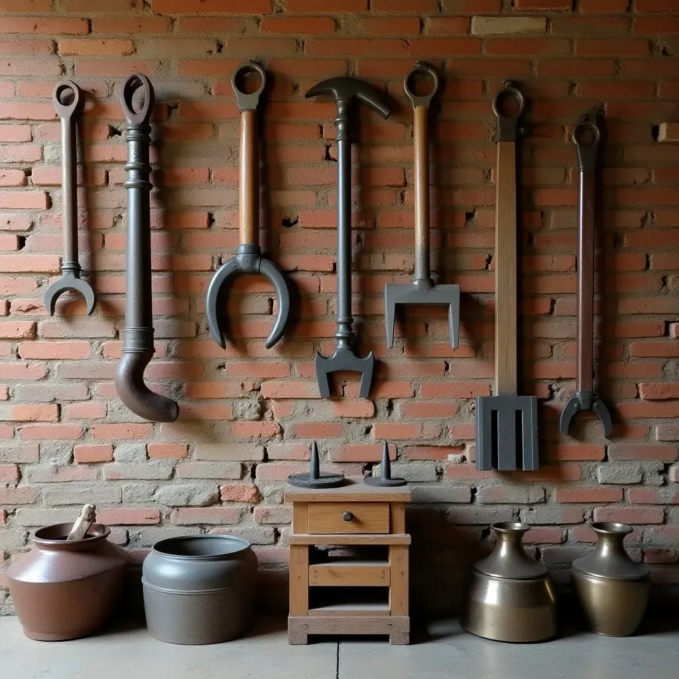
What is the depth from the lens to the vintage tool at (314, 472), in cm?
209.4
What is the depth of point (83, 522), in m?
2.078
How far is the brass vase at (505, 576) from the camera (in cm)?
198.8
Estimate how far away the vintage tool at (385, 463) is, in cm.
211.1
